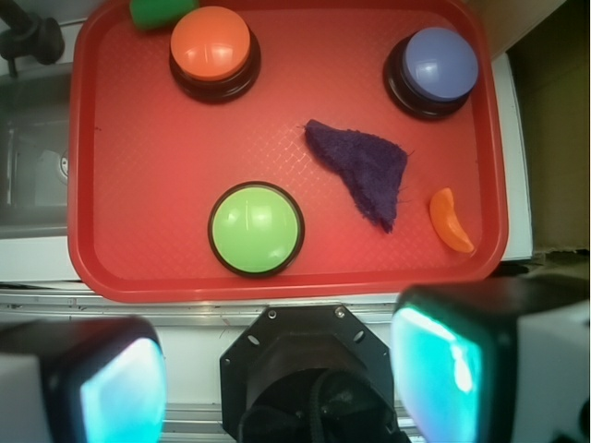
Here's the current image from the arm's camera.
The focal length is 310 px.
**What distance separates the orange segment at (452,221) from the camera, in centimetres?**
27.5 centimeters

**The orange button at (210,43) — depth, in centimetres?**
25.5 centimeters

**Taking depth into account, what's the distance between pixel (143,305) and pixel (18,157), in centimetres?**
19.6 centimeters

